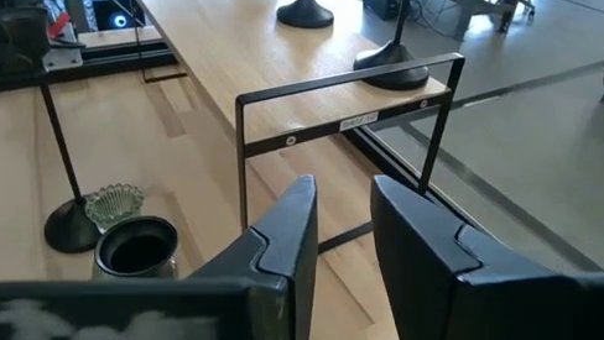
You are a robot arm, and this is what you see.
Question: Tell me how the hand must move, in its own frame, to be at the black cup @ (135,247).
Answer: left: 8.9cm, then down: 5.6cm, then forward: 5.1cm

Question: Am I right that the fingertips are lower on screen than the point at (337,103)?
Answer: yes

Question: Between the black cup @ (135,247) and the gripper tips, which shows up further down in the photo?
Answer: the black cup @ (135,247)

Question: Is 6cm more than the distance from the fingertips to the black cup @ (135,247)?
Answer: no

